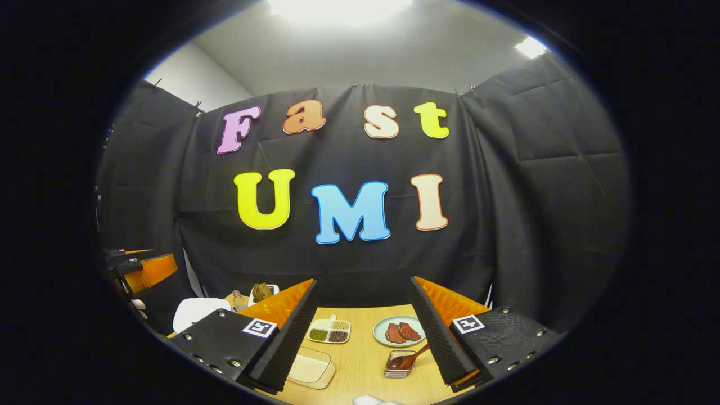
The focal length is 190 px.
What distance is the spot at column 493, row 248 from the camera at?
Answer: 0.729 m
Please report the distance between the lens and the spot at column 333, row 191.
Answer: 0.808 m
From this vantage point, how far off is the spot at column 475, row 203?
Answer: 0.828 m
Give me the depth of the spot at column 405, row 239.
Answer: 0.813 m
